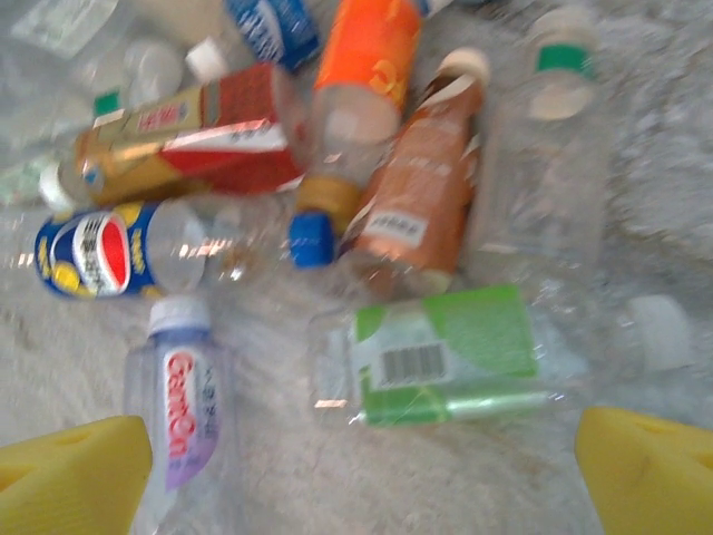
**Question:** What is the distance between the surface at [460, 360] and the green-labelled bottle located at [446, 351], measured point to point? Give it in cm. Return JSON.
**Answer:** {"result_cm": 0.7}

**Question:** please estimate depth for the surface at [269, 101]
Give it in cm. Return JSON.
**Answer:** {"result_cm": 24.5}

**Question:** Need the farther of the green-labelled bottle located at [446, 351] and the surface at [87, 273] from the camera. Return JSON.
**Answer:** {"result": "surface at [87, 273]"}

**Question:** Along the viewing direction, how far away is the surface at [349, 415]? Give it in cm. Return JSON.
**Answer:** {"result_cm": 18.6}

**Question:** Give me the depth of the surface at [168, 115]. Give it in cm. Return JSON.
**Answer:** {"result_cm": 26.0}

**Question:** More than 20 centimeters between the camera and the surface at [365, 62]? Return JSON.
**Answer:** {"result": true}

